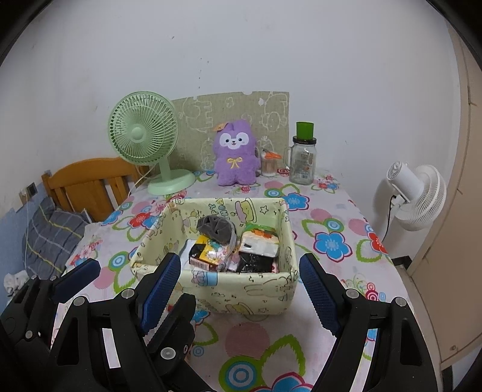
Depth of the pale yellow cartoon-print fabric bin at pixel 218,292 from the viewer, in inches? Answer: 7.5 in
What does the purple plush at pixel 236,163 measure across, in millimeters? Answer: 125 mm
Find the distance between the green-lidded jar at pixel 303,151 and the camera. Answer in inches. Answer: 19.4 in
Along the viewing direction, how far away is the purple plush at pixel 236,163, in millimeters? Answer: 534 mm
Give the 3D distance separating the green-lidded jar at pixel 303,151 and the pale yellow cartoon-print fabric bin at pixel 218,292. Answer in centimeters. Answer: 44.5 cm
